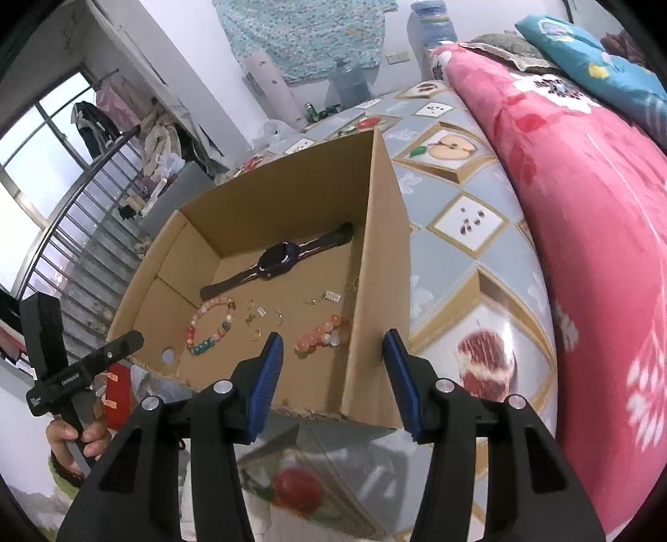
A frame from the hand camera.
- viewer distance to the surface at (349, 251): 277 mm.
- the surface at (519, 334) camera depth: 159 mm.
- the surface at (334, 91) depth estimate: 1731 mm.
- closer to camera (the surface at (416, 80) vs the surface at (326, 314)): The surface at (326, 314).
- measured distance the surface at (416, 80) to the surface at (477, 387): 2238 mm.
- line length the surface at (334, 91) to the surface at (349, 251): 2087 mm.
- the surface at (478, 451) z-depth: 128 mm.
